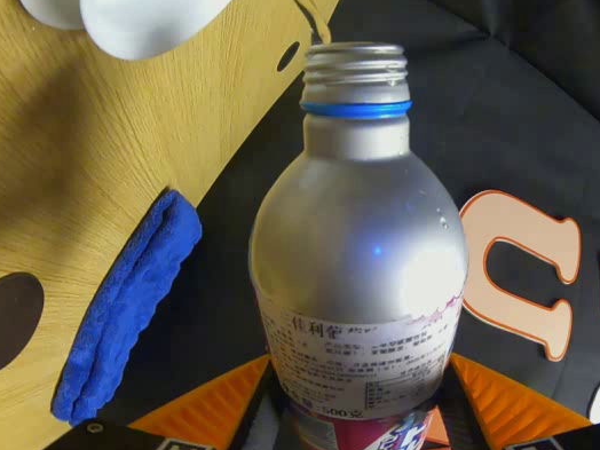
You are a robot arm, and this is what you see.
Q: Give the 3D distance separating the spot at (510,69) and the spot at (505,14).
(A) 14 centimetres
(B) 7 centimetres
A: A
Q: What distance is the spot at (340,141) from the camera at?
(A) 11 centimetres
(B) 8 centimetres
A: B
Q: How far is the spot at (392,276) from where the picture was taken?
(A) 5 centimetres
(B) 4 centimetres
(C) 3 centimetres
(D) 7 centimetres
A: D
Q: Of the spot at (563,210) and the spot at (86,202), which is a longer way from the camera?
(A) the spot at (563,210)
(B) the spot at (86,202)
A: A
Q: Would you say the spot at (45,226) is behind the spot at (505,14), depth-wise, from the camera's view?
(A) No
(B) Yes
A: A
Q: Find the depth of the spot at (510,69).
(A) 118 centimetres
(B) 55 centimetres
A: B
